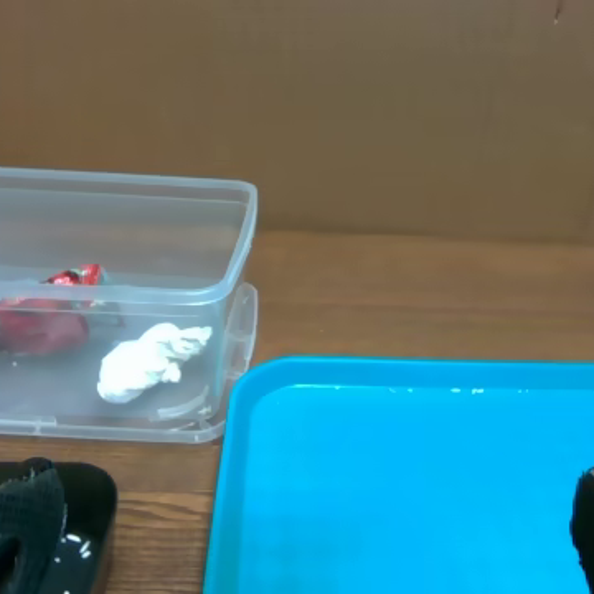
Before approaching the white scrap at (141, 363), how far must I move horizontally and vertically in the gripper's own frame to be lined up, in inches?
Left: 4.1 in, then down: 3.8 in.
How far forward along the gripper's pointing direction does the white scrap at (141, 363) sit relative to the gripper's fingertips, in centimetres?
19.0 cm.
